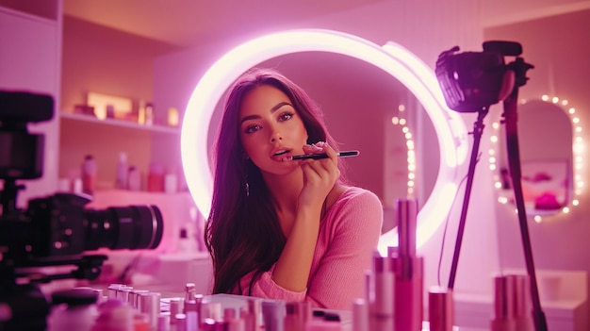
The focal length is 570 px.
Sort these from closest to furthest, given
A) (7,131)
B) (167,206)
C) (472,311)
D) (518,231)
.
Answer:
(7,131) → (472,311) → (518,231) → (167,206)

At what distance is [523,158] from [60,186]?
1.75m

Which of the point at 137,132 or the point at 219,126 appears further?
the point at 137,132

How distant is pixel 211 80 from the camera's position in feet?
4.29

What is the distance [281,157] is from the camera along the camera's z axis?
1.11m

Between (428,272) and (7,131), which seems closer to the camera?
(7,131)

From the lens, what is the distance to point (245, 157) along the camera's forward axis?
46.1 inches

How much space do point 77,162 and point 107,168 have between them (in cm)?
15

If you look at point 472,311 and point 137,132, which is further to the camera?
point 137,132

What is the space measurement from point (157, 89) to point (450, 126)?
183cm

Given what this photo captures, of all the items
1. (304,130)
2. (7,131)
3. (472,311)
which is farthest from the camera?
(472,311)

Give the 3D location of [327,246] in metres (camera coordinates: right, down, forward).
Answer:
(0.06, 0.15, 1.06)

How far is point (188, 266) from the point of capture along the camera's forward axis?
2.15 metres

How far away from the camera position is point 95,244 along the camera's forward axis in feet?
2.18

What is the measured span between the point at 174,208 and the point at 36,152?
192 cm

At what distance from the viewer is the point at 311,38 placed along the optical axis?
121 centimetres

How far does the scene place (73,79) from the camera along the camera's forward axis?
2451 millimetres

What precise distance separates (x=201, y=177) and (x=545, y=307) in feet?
3.60

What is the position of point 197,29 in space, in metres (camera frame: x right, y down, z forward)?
(-0.43, -0.60, 2.50)

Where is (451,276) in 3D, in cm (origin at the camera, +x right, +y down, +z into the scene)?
(30, 21, 107)

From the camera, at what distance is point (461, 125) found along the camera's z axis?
132 cm

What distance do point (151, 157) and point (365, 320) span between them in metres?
2.35

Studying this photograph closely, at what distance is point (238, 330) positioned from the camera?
617 mm
